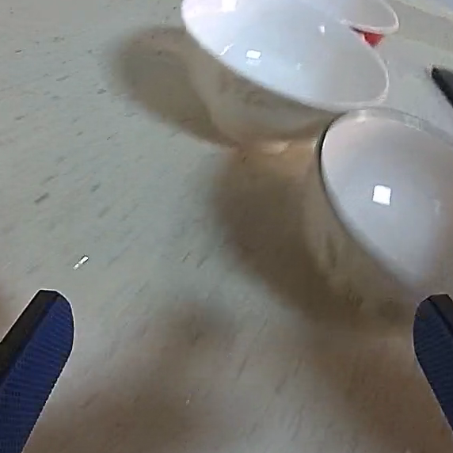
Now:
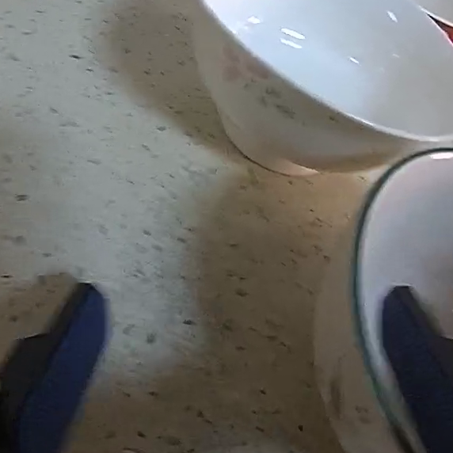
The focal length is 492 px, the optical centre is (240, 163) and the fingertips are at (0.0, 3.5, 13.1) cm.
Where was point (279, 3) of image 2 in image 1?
[243, 32]
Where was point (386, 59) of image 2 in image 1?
[321, 59]
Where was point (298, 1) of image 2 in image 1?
[255, 29]
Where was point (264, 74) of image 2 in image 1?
[245, 83]
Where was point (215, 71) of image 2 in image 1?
[210, 87]
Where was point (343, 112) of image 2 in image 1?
[299, 100]
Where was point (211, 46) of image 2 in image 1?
[206, 70]
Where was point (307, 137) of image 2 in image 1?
[278, 119]
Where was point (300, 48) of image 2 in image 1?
[260, 62]
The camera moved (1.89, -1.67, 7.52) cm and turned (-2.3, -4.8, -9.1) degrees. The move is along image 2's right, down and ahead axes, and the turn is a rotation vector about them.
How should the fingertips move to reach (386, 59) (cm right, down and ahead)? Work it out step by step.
In image 1: (321, 59)
Lens distortion: small
Without the rotation = (321, 59) rotated by (2.3, 4.8, 9.1) degrees = (382, 54)
Shift in y = 54 - 59 = -5 px, too small to triangulate
Depth by eye: about 19.9 cm
Right of the camera: about 6.2 cm
Down from the camera: about -4.4 cm
Offset = (right, down, depth) - fingertips = (6.2, -4.4, 19.9) - (0.0, 3.5, 13.1) = (6.2, -7.9, 6.8) cm
Between the fingers? no
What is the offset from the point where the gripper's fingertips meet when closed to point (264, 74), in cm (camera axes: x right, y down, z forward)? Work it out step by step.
In image 1: (245, 83)
Lens distortion: small
Without the rotation = (245, 83) rotated by (2.3, 4.8, 9.1) degrees = (301, 67)
Shift in x = 301 - 264 = 37 px
Pixels from centre = 301 - 240 = 61 px
Depth = (focal length * move right - pixels from centre * move ahead) / shift = (492 * 1.89 - 61 * 7.52) / 37 = (929.88 - 458.72) / 37 = 471.16 / 37 = 12.7 cm
Right of the camera = (x - centre x) * depth / focal length = (264 - 240) * 12.7 / 492 = 0.6 cm
Down from the camera = (y - centre y) * depth / focal length = (74 - 163) * 12.7 / 492 = -2.3 cm
Offset = (right, down, depth) - fingertips = (0.6, -2.3, 12.7) - (0.0, 3.5, 13.1) = (0.6, -5.8, -0.4) cm
Between the fingers? no
